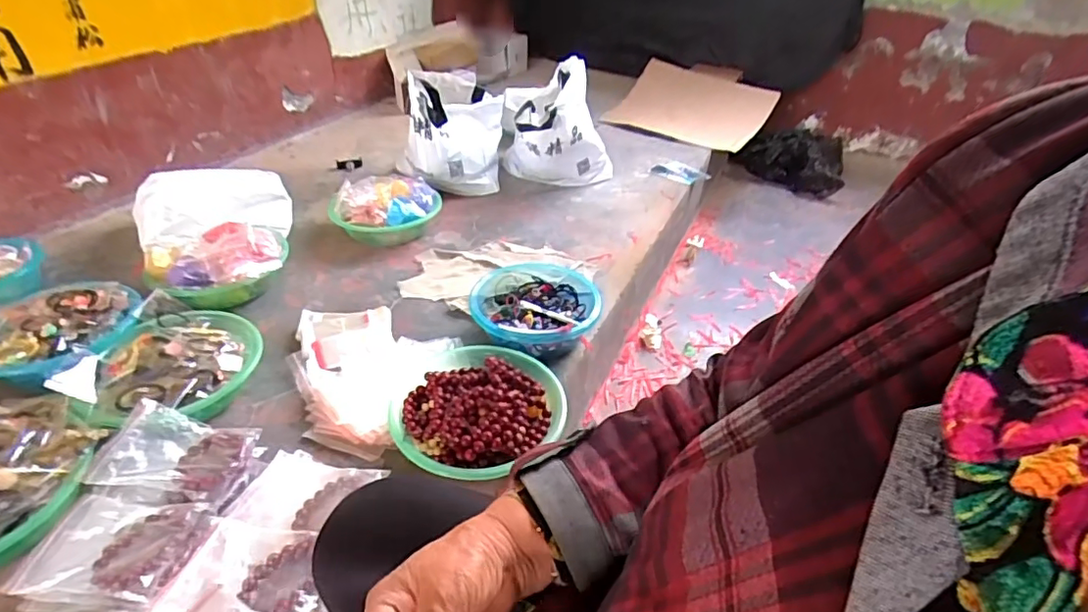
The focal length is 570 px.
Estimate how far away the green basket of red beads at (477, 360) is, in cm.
80.1
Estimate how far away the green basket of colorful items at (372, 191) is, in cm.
124.9
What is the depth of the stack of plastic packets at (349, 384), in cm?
89.7
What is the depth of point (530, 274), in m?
0.988
